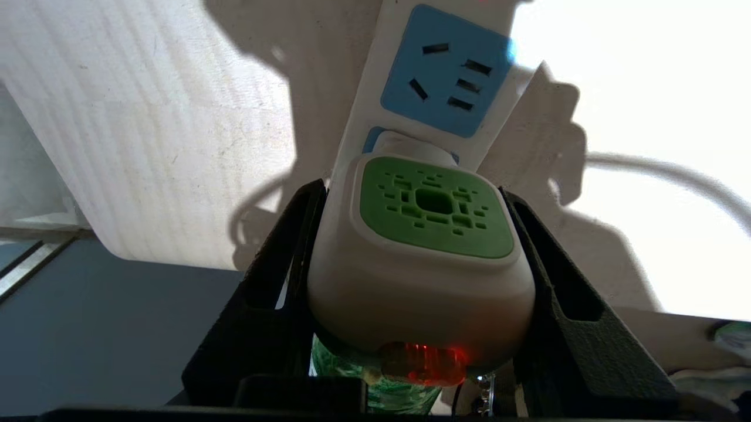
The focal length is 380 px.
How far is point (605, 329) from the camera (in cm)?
7.1
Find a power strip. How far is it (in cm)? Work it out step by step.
Location: (444, 80)
Edges: (361, 77), (506, 120)
Apparent size = sqrt((506 - 361)**2 + (120 - 77)**2) = 151 px
Real size ~ 5.1 cm
Distance = focal length * real size / apparent size = 380 * 5.1 / 151 = 12.8 cm
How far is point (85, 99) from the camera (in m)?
0.180
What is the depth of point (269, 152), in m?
0.187
